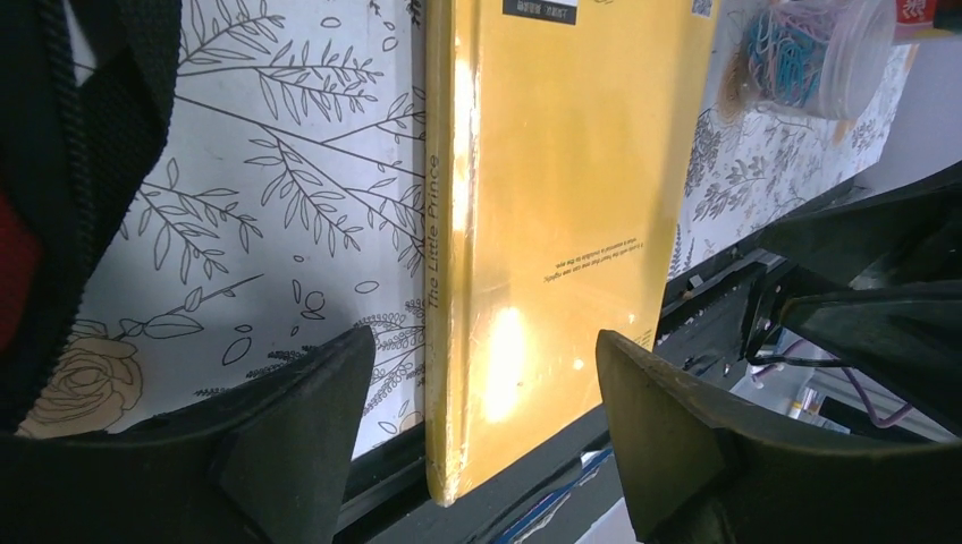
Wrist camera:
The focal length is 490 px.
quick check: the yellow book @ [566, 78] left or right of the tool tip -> Right for the yellow book @ [566, 78].
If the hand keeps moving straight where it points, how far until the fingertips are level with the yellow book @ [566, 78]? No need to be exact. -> Roughly 7 cm ahead of the tips.
